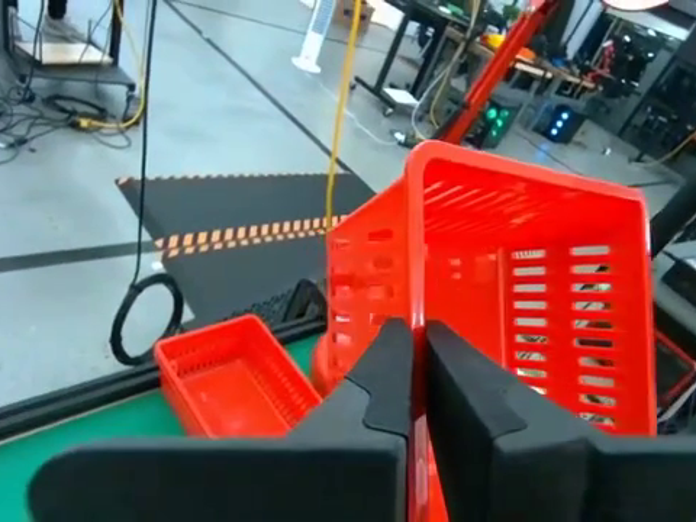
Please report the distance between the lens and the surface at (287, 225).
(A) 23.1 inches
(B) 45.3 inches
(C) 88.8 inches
C
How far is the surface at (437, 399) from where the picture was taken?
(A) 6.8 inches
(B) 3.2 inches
B
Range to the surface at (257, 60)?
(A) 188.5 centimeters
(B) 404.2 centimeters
B
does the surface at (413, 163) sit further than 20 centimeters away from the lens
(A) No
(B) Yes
A
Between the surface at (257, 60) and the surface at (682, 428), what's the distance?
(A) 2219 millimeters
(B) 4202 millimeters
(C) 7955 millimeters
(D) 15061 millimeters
B
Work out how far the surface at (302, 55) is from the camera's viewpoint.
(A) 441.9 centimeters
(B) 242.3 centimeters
A
